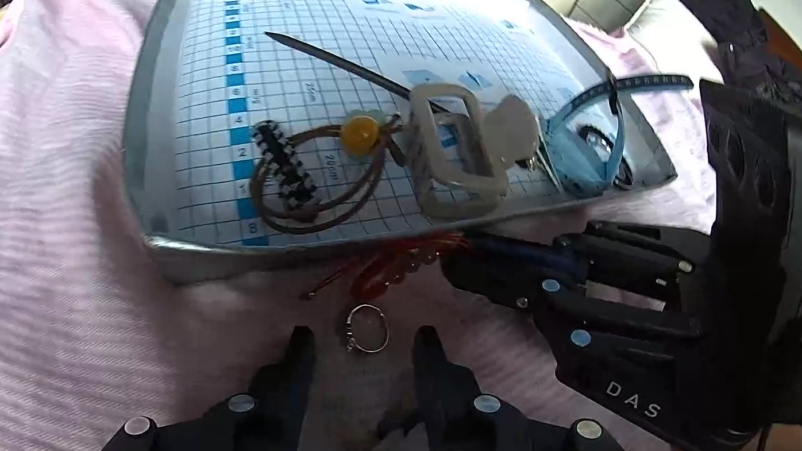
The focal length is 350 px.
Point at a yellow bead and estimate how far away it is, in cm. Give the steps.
Pixel: (360, 129)
Endpoints: (349, 154), (368, 115)
Span in the image = sqrt((368 - 349)**2 + (154 - 115)**2) = 43 px
Real span ~ 1.8 cm
Depth = focal length * real span / span in the image = 350 * 1.8 / 43 = 14.7 cm
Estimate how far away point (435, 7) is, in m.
0.250
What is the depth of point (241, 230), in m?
0.132
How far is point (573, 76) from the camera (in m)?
0.266
